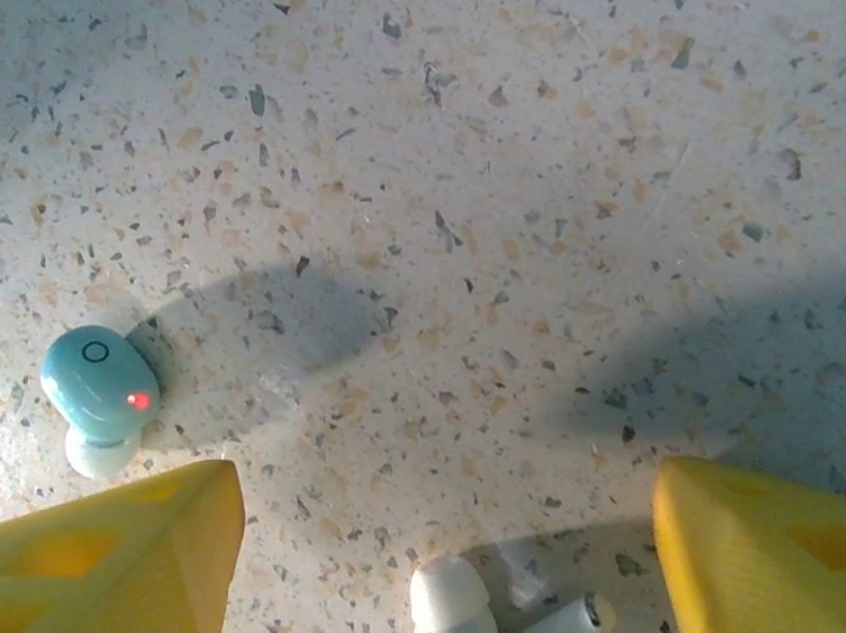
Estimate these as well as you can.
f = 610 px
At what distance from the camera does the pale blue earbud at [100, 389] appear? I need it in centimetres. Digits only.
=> 10.3
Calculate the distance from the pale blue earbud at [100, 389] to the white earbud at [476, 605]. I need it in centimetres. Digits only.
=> 7.2
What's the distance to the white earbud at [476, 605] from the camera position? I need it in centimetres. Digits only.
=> 10.0
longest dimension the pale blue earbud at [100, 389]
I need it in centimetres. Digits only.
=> 2.6
